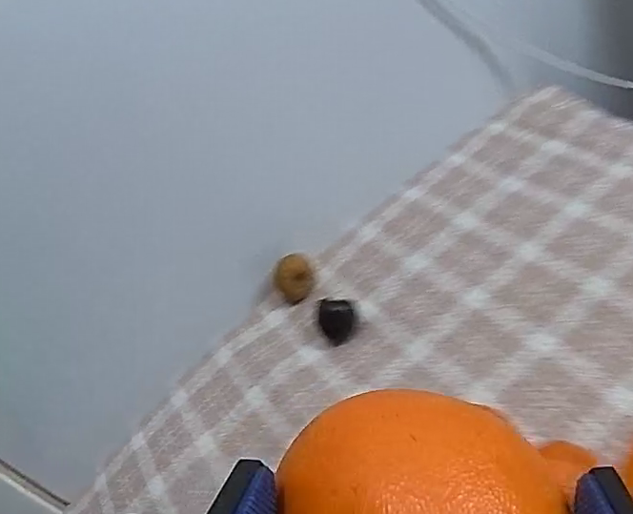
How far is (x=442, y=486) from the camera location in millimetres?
98

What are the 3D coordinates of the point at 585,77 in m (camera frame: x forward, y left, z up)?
(0.433, -0.215, 0.154)

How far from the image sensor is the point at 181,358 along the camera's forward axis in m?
0.375

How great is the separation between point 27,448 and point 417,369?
0.264m

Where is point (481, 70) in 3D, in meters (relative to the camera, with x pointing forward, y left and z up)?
(0.391, -0.112, 0.135)

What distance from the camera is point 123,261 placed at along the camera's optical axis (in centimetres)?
33.6

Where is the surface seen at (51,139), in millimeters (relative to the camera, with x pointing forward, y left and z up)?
(292, 145, 66)

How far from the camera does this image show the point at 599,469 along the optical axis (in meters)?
0.098

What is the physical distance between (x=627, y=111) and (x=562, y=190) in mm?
230

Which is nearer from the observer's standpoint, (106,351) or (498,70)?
(106,351)

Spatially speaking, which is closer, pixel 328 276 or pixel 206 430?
pixel 206 430

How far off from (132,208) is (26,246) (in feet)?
0.218

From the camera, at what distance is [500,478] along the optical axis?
0.327 ft

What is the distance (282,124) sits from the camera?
347 mm

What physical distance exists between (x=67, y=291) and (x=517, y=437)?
28.6cm

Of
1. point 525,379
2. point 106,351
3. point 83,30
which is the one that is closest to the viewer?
point 525,379

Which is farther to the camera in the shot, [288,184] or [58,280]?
[288,184]

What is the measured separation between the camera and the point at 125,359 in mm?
357

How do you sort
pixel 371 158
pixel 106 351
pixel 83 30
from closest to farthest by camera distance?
pixel 83 30 → pixel 106 351 → pixel 371 158

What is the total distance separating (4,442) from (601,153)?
1.369 feet

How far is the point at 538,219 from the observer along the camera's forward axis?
303 millimetres

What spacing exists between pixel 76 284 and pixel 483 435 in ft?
0.920

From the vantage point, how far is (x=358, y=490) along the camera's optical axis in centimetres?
10.2
